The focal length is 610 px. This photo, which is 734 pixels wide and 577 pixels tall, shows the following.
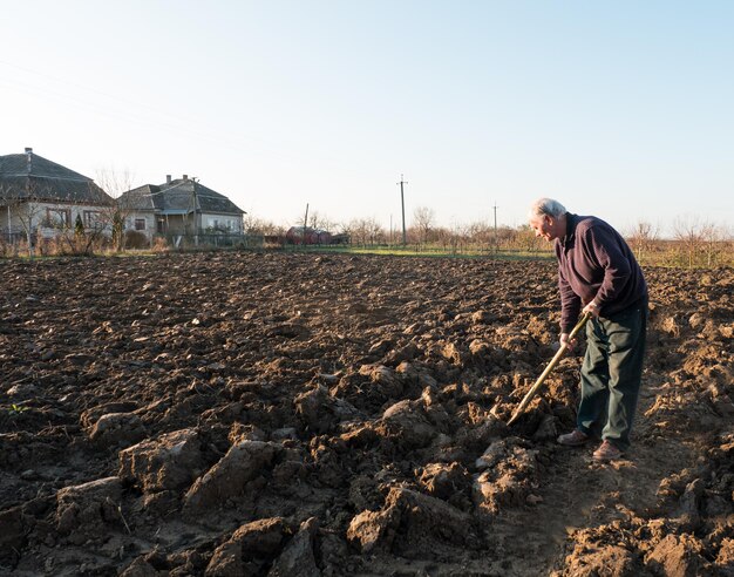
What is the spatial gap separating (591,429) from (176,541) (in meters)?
2.94

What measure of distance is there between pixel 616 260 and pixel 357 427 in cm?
216

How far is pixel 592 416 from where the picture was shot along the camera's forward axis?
4406 mm

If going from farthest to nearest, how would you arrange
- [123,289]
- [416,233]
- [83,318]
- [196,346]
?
[416,233], [123,289], [83,318], [196,346]

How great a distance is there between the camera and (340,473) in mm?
3928

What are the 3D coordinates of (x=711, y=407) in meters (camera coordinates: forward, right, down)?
(4.90, 2.79, 0.96)

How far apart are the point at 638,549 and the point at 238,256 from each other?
1950cm

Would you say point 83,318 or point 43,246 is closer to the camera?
point 83,318

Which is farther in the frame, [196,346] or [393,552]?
[196,346]

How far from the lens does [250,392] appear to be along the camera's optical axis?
16.6 ft

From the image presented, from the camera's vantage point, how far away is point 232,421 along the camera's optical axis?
15.0ft

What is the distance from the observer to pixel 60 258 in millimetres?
20125

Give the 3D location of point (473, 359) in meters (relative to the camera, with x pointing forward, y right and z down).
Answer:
(6.05, 1.06, 0.71)

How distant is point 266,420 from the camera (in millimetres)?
4656

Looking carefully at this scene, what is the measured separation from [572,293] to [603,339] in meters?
0.43

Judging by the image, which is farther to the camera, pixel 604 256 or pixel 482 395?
pixel 482 395

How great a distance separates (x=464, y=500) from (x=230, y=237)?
32.3 m

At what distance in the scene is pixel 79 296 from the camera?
10.6 m

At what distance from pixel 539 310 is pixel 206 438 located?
18.8 feet

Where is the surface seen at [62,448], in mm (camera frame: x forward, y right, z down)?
(4250, -2137, 1124)

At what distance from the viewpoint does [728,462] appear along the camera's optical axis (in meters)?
4.00

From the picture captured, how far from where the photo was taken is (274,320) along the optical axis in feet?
27.3

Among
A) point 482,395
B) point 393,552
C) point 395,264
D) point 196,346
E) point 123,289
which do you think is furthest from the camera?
point 395,264
